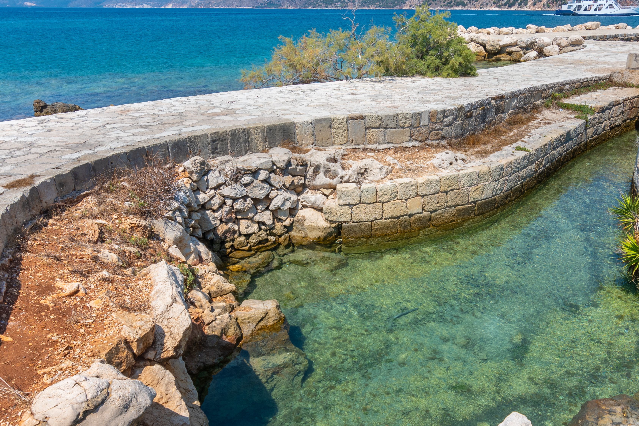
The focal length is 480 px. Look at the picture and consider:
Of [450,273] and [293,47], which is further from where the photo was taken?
[293,47]

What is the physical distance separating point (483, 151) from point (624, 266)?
11.5ft

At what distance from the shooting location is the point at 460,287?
6.54m

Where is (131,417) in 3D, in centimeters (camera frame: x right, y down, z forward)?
(-116, 128, 309)

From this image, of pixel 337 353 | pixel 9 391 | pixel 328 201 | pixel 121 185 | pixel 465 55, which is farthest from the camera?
pixel 465 55

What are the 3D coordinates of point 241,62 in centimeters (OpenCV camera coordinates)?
(-435, -863, 2858)

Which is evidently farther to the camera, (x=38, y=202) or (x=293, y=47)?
(x=293, y=47)

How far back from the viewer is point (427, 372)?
199 inches

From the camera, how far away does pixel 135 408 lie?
3106mm

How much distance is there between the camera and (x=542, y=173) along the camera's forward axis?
388 inches

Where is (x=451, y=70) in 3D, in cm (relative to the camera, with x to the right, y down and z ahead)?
(366, -391, 1304)

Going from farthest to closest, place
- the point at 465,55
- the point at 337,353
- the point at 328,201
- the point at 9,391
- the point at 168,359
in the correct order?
the point at 465,55 → the point at 328,201 → the point at 337,353 → the point at 168,359 → the point at 9,391

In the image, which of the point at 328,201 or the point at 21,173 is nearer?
the point at 21,173

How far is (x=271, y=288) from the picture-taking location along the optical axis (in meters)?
6.85

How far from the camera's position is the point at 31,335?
3.76 metres

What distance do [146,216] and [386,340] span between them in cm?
340

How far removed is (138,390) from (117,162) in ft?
14.1

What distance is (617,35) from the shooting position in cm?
2406

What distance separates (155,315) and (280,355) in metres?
1.50

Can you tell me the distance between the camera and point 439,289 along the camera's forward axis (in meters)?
6.53

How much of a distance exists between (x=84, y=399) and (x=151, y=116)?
6838 millimetres

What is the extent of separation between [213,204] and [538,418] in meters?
5.34

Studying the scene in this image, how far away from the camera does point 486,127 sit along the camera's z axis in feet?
33.3
